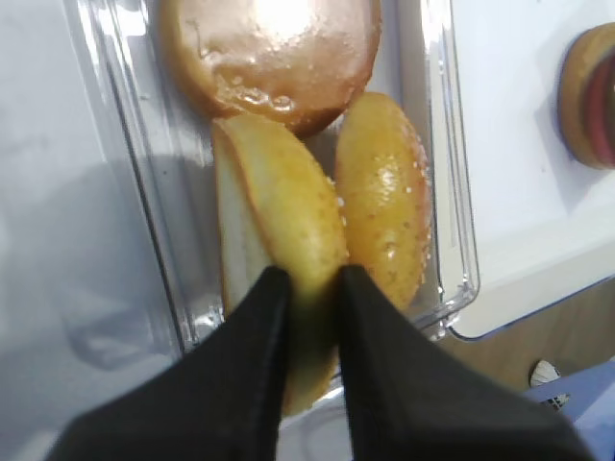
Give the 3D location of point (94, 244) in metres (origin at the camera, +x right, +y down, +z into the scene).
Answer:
(-0.078, 0.013, 0.172)

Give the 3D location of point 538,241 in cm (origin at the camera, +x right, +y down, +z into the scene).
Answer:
(15.2, 2.2, 31.3)

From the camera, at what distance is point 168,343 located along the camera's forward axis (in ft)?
0.623

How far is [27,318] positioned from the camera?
16.3 cm

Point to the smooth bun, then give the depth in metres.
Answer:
(279, 48), 0.178 metres

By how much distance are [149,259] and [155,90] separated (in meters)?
0.064

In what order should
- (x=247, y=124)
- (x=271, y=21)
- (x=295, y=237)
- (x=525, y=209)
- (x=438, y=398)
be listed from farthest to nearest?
(x=525, y=209)
(x=271, y=21)
(x=247, y=124)
(x=295, y=237)
(x=438, y=398)

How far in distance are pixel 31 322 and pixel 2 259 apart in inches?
0.94

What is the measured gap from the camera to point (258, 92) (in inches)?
6.91

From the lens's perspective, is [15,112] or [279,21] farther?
[279,21]

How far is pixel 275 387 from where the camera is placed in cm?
9.0

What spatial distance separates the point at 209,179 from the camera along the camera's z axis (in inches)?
7.54

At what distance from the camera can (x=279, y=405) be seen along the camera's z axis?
0.099m

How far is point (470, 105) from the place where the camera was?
0.871 ft

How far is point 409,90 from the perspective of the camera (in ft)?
0.772

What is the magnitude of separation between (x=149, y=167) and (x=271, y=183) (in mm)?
82

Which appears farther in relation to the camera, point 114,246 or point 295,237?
point 114,246

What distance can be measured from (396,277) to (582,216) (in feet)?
0.806
